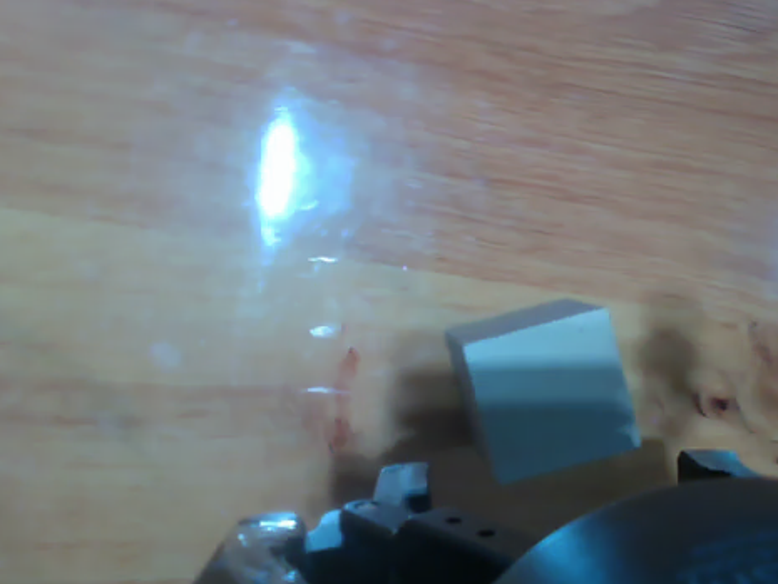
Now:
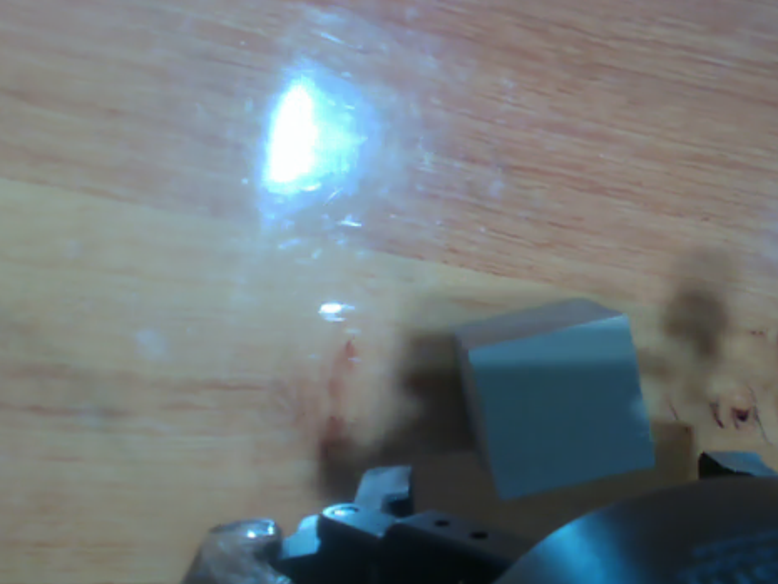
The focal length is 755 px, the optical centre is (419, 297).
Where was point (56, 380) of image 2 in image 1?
[74, 396]
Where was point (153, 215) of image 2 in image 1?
[162, 237]
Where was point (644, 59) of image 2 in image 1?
[608, 78]
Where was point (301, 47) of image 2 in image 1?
[290, 79]
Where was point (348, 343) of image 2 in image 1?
[351, 350]
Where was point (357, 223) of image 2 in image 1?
[352, 237]
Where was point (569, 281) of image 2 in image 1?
[551, 283]
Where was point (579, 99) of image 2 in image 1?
[550, 116]
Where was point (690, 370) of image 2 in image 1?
[668, 362]
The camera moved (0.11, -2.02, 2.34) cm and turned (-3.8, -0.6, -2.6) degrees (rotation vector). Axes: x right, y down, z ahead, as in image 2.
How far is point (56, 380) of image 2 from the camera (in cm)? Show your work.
In image 1: (74, 396)
Lens distortion: small
Without the rotation = (74, 396) rotated by (3.8, 0.6, 2.6) degrees = (83, 330)
Shift in y = 330 - 380 = -50 px
Pixels from centre = 330 - 297 = 33 px
Depth = (focal length · move down - pixels from centre · move ahead) / shift = (755 · (-2.02) - 33 · 2.34) / (-50) = (-1525.1 - 77.22) / (-50) = -1602.32 / (-50) = 32.0 cm
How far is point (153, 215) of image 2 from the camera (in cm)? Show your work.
In image 1: (162, 237)
Lens distortion: small
Without the rotation = (162, 237) rotated by (3.8, 0.6, 2.6) degrees = (173, 175)
Shift in y = 175 - 215 = -40 px
Pixels from centre = 175 - 297 = -122 px
Depth = (focal length · move down - pixels from centre · move ahead) / shift = (755 · (-2.02) - (-122) · 2.34) / (-40) = (-1525.1 - (-285.48)) / (-40) = -1239.62 / (-40) = 31.0 cm
